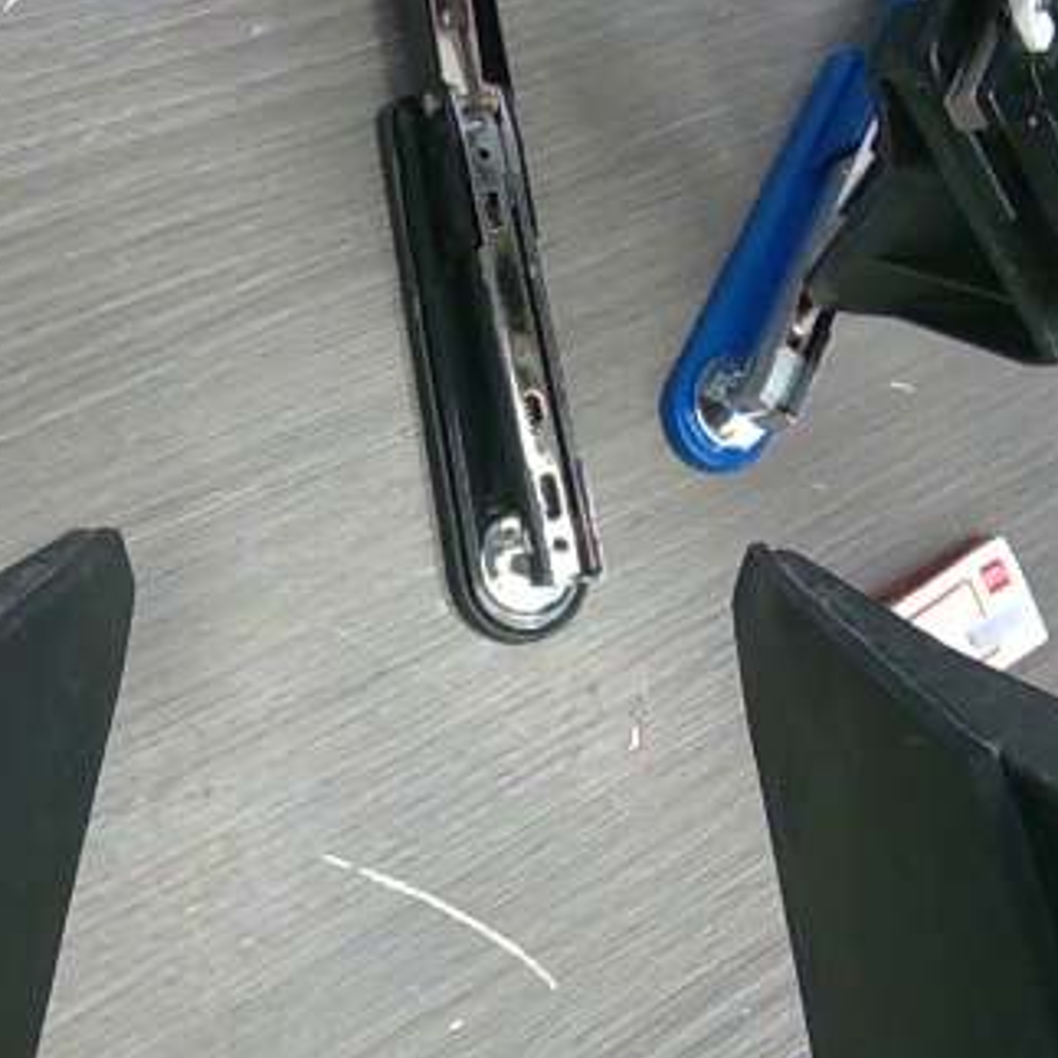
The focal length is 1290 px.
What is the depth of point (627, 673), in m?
0.38
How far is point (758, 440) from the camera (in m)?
0.39
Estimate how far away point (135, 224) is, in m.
0.34
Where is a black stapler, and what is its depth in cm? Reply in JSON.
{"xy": [479, 280], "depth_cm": 34.6}
